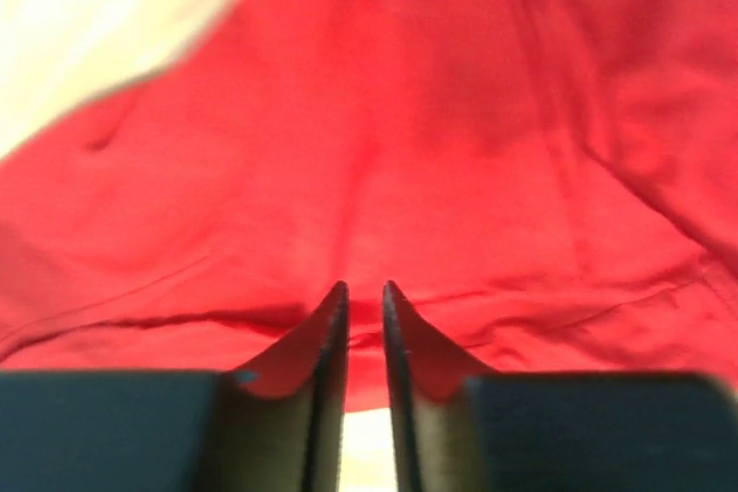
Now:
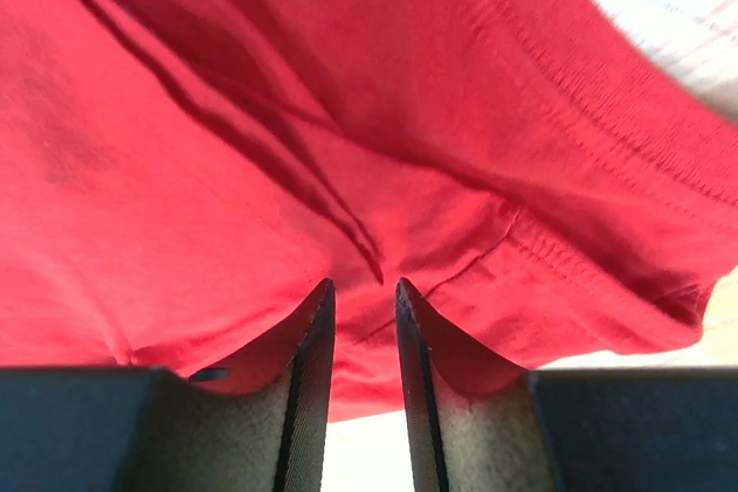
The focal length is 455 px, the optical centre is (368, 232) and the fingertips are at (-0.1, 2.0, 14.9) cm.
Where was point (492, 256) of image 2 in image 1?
[682, 290]
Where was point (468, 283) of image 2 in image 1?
[651, 307]
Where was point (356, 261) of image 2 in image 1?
[569, 271]
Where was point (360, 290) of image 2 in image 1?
[561, 294]
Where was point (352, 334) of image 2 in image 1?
[533, 328]
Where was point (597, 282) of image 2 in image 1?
out of view
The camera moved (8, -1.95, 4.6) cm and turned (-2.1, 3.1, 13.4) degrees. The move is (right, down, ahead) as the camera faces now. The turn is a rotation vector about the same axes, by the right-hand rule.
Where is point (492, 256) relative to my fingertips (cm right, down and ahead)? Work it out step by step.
In image 1: (682, 290)
Lens distortion: small
With the camera's turn undone = (682, 290) rotated by (2.1, -3.1, -13.4) degrees = (650, 203)
Parallax in x = 650 - 492 = 158 px
Pixels from centre = 650 - 368 = 282 px
Depth = (focal length · move right - pixels from centre · move ahead) / parallax = (455 · 8 - 282 · 4.6) / 158 = (3640 - 1297.2) / 158 = 2342.8 / 158 = 14.8 cm
Right of the camera = (x - centre x) · depth / focal length = (492 - 368) · 14.8 / 455 = 4.0 cm
Down from the camera = (y - centre y) · depth / focal length = (256 - 232) · 14.8 / 455 = 0.8 cm
Offset = (right, down, depth) - fingertips = (4.0, 0.8, 14.8) - (-0.1, 2.0, 14.9) = (4.1, -1.2, -0.1) cm
Between the fingers? maybe
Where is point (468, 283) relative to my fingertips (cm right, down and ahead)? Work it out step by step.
In image 1: (651, 307)
Lens distortion: small
With the camera's turn undone = (651, 307) rotated by (2.1, -3.1, -13.4) degrees = (625, 226)
Parallax in x = 625 - 468 = 157 px
Pixels from centre = 625 - 368 = 257 px
Depth = (focal length · move right - pixels from centre · move ahead) / parallax = (455 · 8 - 257 · 4.6) / 157 = (3640 - 1182.2) / 157 = 2457.8 / 157 = 15.7 cm
Right of the camera = (x - centre x) · depth / focal length = (468 - 368) · 15.7 / 455 = 3.5 cm
Down from the camera = (y - centre y) · depth / focal length = (283 - 232) · 15.7 / 455 = 1.8 cm
Offset = (right, down, depth) - fingertips = (3.5, 1.8, 15.7) - (-0.1, 2.0, 14.9) = (3.6, -0.2, 0.8) cm
Between the fingers? maybe
